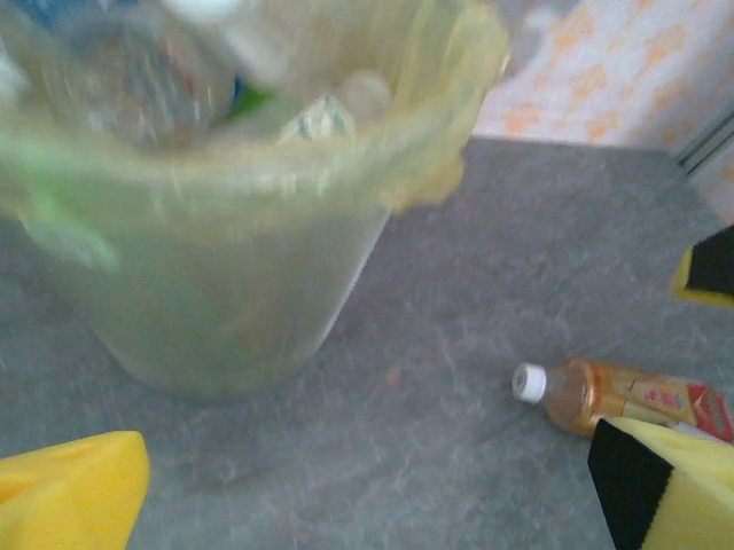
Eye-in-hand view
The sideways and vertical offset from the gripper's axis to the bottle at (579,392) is 7 inches to the right and 7 inches down.
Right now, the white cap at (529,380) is 13 inches from the gripper tips.
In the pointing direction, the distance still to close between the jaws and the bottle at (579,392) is 9 inches.
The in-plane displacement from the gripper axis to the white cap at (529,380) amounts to 6 inches to the right and 7 inches down.
